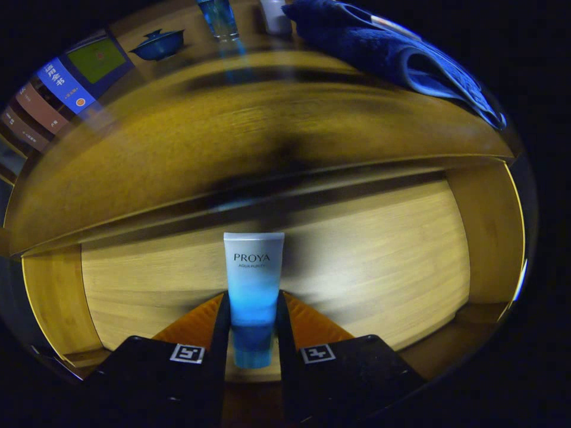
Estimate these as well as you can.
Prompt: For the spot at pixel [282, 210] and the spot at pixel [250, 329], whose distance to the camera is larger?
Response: spot at pixel [282, 210]

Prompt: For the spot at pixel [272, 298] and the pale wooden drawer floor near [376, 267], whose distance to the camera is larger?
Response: pale wooden drawer floor near [376, 267]

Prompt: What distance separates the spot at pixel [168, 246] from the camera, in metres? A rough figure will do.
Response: 0.14

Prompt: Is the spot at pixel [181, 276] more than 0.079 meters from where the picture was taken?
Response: Yes

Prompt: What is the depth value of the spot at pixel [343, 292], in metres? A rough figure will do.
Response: 0.13

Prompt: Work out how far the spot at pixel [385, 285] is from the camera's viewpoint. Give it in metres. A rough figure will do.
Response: 0.13

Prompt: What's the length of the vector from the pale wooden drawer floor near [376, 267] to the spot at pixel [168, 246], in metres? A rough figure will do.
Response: 0.17

